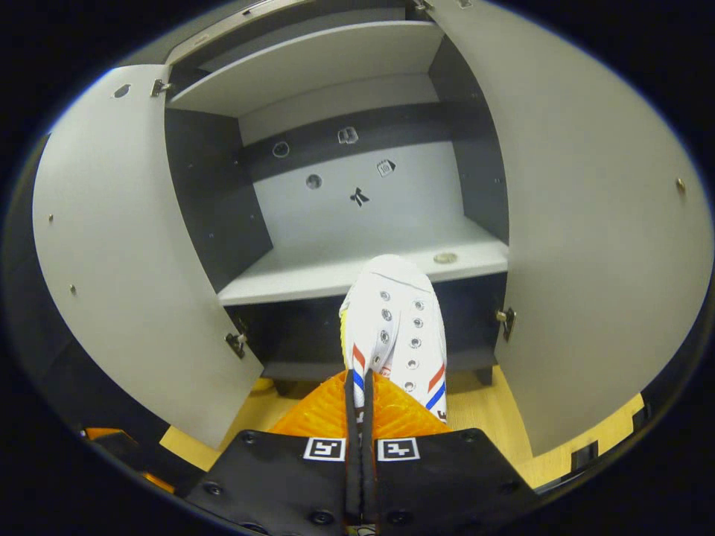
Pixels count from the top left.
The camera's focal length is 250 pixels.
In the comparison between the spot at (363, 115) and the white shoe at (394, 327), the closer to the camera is the white shoe at (394, 327).
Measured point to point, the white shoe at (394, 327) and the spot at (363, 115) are 50.6 centimeters apart.
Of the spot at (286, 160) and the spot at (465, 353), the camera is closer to the spot at (465, 353).
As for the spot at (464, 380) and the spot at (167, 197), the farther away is the spot at (464, 380).
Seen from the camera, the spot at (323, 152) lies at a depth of 47.1 centimeters.
